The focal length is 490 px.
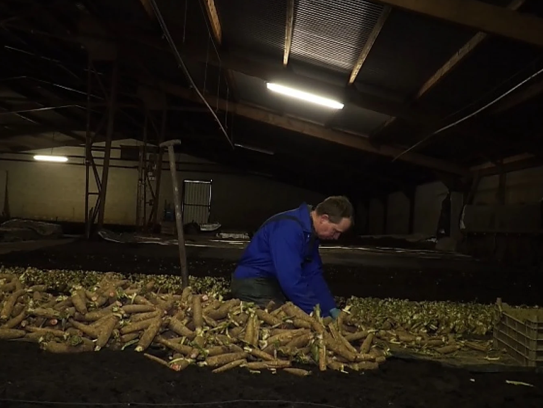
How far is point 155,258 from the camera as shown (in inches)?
266

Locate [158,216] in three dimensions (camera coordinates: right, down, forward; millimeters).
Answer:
(-5210, 577, 22272)

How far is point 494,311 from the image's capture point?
5.00 meters

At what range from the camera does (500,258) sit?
9.53 meters

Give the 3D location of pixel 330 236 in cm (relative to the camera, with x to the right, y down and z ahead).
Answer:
(46, 25, 381)

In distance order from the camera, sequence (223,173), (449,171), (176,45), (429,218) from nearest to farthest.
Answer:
(176,45) < (449,171) < (429,218) < (223,173)

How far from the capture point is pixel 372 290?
6.02m

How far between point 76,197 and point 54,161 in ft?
6.06

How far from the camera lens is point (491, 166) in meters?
11.3

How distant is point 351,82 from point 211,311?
5489 mm

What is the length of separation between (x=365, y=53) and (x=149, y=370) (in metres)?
5.36

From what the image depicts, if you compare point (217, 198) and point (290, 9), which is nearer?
point (290, 9)

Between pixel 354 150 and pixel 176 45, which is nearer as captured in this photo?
pixel 176 45

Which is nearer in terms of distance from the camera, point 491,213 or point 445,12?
point 445,12

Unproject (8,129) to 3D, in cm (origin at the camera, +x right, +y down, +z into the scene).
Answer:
(-998, -283, 1823)

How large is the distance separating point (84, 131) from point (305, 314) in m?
18.8

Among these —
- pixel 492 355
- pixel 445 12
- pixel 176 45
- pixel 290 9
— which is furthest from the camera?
pixel 176 45

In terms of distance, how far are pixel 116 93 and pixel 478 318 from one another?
9.08 m

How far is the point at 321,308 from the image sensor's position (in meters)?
4.21

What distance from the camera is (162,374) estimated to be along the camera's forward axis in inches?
118

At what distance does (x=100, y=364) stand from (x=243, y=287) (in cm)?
140

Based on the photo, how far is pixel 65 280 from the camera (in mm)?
5624

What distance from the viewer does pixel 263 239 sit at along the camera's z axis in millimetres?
4032
